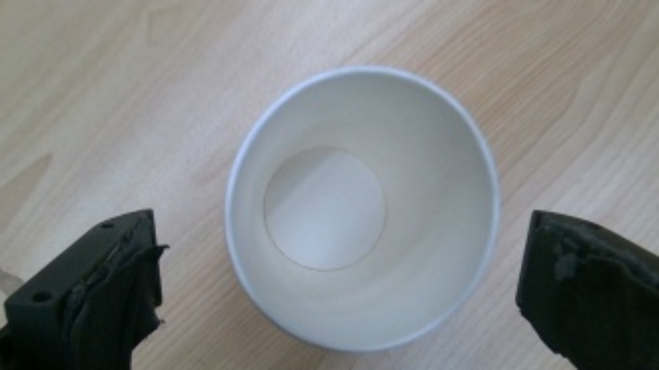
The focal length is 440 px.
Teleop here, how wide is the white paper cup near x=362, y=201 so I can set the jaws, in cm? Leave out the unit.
7.0
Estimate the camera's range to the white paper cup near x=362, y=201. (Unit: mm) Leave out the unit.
190
